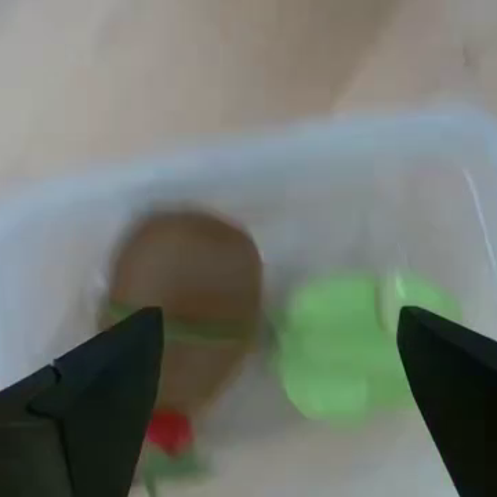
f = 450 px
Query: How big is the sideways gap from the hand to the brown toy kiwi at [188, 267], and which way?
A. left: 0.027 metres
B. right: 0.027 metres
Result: A. left: 0.027 metres
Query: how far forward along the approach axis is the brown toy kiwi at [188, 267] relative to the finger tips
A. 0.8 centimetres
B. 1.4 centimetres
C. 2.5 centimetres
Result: C. 2.5 centimetres
